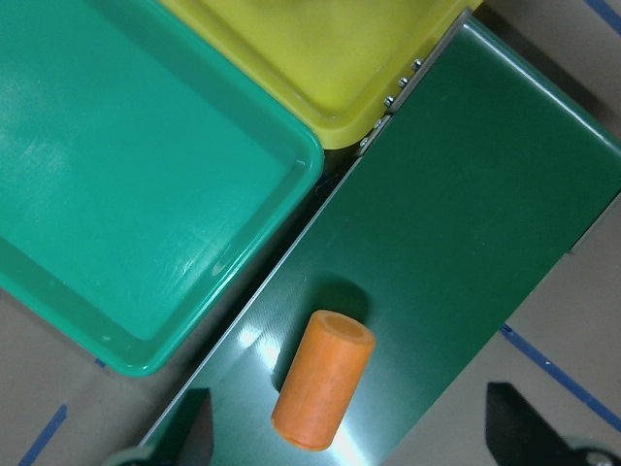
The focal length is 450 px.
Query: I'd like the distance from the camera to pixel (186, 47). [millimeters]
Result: Somewhere near 320 millimeters.
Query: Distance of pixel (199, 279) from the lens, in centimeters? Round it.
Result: Pixel (199, 279) sits about 38 centimeters away.
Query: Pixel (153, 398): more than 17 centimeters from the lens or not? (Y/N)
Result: Y
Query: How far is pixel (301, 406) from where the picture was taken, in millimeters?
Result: Pixel (301, 406) sits about 295 millimeters away.
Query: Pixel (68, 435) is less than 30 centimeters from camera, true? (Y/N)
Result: N
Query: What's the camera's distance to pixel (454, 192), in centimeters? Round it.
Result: About 30 centimeters from the camera.
